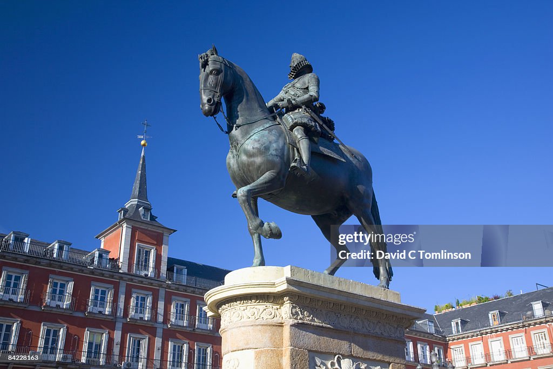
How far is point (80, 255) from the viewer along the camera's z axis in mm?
44125

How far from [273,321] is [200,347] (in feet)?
137

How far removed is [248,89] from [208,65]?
27.6 inches

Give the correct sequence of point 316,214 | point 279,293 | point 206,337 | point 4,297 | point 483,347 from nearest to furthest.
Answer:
1. point 279,293
2. point 316,214
3. point 4,297
4. point 206,337
5. point 483,347

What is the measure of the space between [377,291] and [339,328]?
98 centimetres

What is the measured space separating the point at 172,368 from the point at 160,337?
262 cm

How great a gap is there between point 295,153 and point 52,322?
37.3 meters

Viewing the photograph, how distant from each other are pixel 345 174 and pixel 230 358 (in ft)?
10.5

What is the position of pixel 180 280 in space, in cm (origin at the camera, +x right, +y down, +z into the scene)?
(-830, 828, 4775)

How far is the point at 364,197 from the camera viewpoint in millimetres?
8547

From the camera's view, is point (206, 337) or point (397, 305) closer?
point (397, 305)

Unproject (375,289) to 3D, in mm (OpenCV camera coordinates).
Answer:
(1399, 1486, 7781)

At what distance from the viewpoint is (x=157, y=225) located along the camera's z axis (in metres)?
48.7

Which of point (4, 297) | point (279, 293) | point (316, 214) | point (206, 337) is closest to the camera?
point (279, 293)

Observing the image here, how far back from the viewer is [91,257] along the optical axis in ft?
147

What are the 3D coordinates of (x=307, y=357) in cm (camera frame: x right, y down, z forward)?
(37, 207, 660)

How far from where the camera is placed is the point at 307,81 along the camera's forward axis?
8484 mm

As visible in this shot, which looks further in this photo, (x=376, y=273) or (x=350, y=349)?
(x=376, y=273)

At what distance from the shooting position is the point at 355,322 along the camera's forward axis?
7355 mm

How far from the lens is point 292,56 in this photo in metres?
8.95

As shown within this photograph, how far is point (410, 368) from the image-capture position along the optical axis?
57.9 meters

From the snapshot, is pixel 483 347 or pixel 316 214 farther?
pixel 483 347

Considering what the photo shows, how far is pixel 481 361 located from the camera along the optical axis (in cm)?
5741
